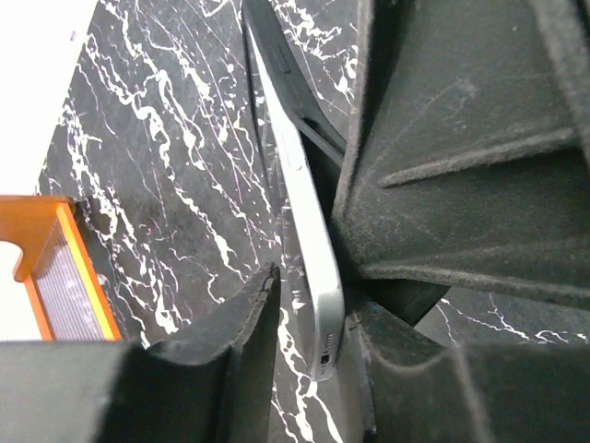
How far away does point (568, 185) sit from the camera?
5.9 cm

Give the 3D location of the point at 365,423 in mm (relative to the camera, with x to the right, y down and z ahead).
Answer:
(12, 34, 66)

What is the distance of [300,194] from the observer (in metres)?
0.108

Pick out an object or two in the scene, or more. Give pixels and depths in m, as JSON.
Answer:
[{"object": "black phone case", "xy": [281, 69], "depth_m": 0.129}, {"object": "silver phone", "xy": [312, 240], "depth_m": 0.102}]

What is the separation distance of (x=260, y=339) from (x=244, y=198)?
0.245 m

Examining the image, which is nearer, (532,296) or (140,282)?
(532,296)

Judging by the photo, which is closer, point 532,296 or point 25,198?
point 532,296

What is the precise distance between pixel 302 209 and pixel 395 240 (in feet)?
0.087

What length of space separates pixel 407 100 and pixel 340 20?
22.5 centimetres

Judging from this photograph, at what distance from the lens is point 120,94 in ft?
1.499

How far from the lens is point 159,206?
419 millimetres

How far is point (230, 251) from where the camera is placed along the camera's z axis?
35.0 centimetres

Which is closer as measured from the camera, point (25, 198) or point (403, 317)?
point (403, 317)

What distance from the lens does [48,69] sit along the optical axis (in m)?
0.536

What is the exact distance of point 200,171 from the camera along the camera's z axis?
0.373m

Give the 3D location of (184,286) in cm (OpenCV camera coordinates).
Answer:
(-10.8, 6.4, 39.7)

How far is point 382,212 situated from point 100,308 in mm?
454

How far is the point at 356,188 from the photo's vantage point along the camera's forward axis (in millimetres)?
95
